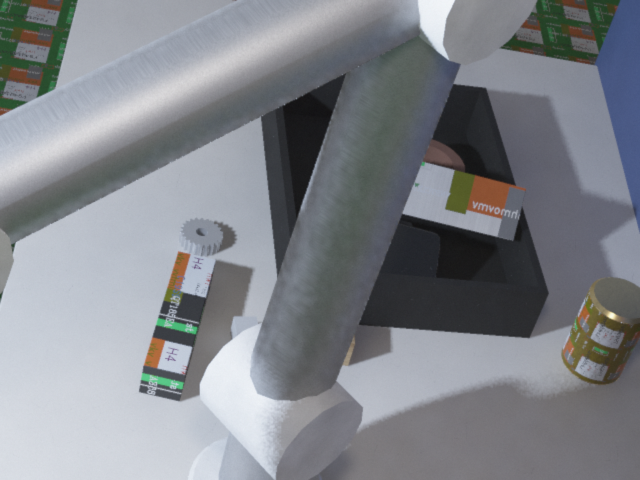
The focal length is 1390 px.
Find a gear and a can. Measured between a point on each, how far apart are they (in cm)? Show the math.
Gear: pixel (200, 237), depth ≈ 163.9 cm
Can: pixel (604, 331), depth ≈ 155.8 cm
Offset in the image plane ≈ 47.1 cm
Depth offset = 163.9 - 155.8 = 8.1 cm
Distance = sqrt(offset in the image plane^2 + depth offset^2) = sqrt(47.1^2 + 8.1^2) = 47.8 cm
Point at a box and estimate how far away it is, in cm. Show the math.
Location: (465, 201)
Opposite edges: (458, 226), (470, 174)
Apparent size = sqrt((470 - 458)^2 + (226 - 174)^2) = 53 px
Real size ≈ 6.2 cm
Distance = focal length * real size / apparent size = 1390 * 6.2 / 53 = 162.6 cm
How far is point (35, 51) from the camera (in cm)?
337.9
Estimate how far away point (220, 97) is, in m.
0.929
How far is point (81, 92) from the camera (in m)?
0.916
